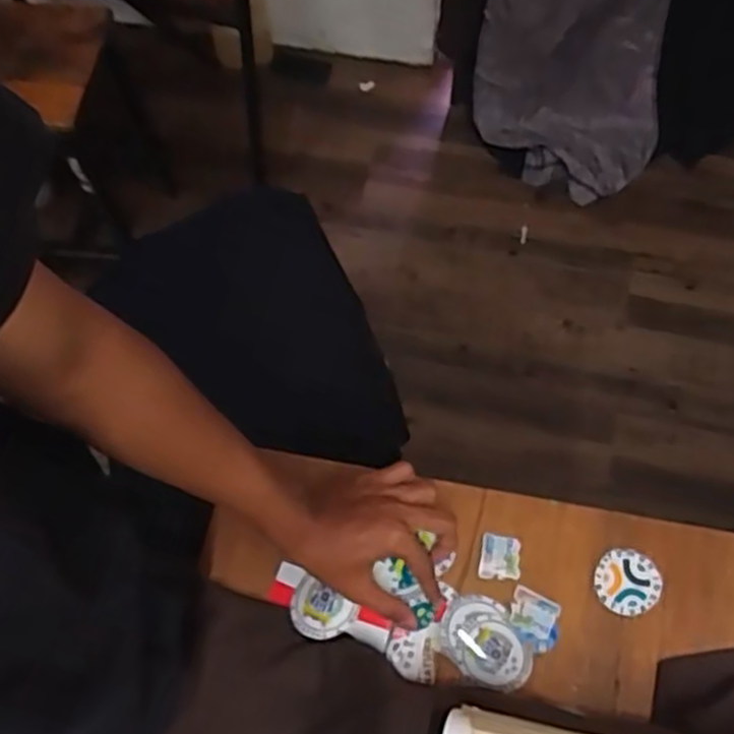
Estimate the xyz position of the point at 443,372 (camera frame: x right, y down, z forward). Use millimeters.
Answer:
(162, 12, 1653)

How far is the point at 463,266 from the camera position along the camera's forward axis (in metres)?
1.744

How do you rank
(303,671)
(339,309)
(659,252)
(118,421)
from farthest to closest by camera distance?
(659,252) → (339,309) → (303,671) → (118,421)

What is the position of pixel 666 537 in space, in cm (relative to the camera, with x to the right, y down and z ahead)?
(27.2, 15.4, 70.8)

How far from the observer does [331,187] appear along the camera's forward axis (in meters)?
1.827

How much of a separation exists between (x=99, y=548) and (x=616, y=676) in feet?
1.480

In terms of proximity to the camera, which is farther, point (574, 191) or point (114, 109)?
point (574, 191)

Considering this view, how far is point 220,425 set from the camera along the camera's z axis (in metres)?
0.559

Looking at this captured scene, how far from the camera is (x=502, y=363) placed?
5.428ft

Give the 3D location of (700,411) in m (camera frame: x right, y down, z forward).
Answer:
(0.689, 0.091, 1.608)

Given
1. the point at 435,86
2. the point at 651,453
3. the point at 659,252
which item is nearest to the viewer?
the point at 651,453

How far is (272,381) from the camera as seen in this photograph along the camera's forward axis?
3.434 ft

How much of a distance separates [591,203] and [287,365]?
1.057m

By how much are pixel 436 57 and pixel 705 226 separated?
77.9 cm

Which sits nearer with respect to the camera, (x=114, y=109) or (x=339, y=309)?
(x=339, y=309)

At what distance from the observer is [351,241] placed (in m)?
1.772

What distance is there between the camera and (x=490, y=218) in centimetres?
180.4

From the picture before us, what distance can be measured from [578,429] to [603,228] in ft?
1.611

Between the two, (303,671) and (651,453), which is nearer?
(303,671)

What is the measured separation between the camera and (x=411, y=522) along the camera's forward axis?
2.124 feet

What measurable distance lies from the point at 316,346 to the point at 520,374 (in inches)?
28.49

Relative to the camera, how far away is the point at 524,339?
5.500ft

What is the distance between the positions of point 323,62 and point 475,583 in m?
1.604
